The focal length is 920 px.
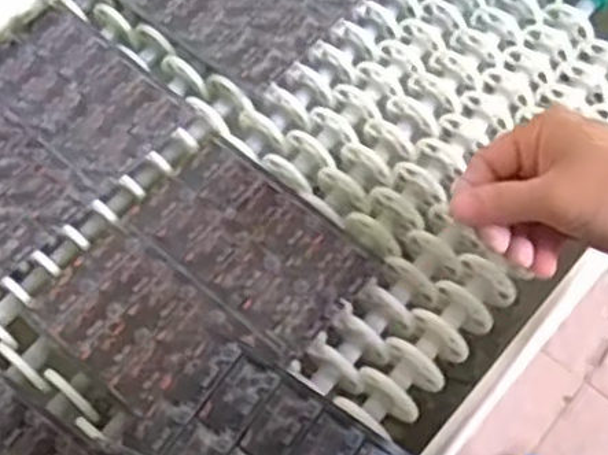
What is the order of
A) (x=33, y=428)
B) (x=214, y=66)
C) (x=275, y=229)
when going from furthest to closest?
(x=214, y=66) > (x=275, y=229) > (x=33, y=428)

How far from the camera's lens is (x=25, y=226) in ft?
1.86

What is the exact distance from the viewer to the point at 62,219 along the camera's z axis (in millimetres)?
573

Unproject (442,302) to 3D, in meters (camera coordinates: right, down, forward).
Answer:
(0.085, 0.046, 0.566)

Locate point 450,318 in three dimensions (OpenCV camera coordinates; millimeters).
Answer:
(90, 57, 567)

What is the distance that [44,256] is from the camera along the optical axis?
0.56 m

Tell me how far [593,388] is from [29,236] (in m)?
1.18

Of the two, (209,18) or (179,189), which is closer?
(179,189)

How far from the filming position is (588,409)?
1496 mm

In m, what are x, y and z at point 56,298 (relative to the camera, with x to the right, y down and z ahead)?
(-0.149, 0.043, 0.547)

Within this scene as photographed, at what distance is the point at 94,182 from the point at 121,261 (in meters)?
0.06

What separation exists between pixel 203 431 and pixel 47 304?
0.17 meters

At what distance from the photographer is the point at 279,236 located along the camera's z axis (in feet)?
1.85

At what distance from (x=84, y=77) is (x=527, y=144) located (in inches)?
12.02

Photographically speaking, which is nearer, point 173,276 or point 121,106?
point 173,276

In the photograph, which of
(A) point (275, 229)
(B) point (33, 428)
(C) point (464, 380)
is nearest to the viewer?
(B) point (33, 428)

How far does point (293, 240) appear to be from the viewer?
0.56 meters

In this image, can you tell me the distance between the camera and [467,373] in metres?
0.72

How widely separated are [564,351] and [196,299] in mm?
1124

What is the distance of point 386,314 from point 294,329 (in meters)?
0.06

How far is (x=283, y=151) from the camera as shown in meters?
0.62

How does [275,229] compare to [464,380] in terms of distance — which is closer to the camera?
[275,229]

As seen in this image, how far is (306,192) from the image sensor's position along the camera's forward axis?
1.904 feet
